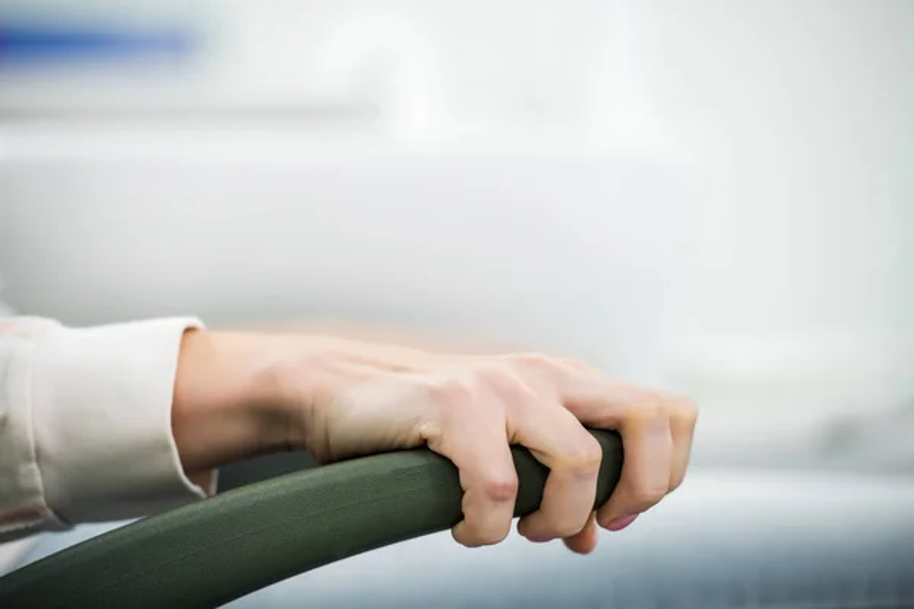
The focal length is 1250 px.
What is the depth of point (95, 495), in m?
0.459
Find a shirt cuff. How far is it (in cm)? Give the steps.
Location: (110, 420)
Opposite edges: (108, 326), (111, 519)
Span in pixels = sqrt((111 - 108)**2 + (519 - 326)**2) = 193 px
Physical span ~ 7.0 cm
Distance = focal length * physical span / span in pixels = 1250 * 7.0 / 193 = 45.3 cm
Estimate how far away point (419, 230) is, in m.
0.571
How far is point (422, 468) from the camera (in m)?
0.368
